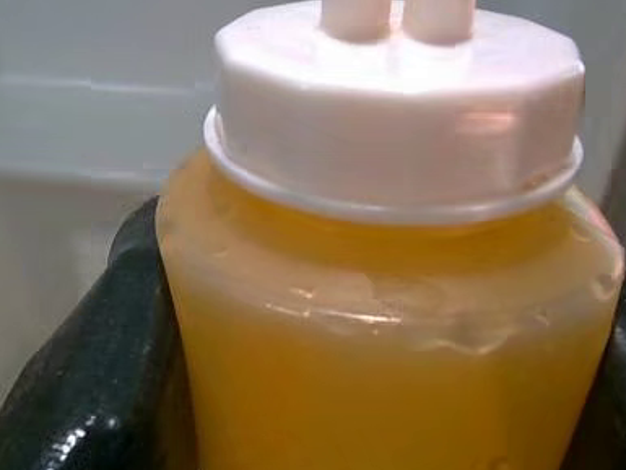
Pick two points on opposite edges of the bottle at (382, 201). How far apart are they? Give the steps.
Actual size: about 4.2 cm
Edge pixels: (158, 237), (574, 172)
Apparent size = sqrt((574 - 158)^2 + (237 - 172)^2) = 421 px
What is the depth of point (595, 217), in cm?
7.0
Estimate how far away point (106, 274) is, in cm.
6.9
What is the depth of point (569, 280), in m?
0.060
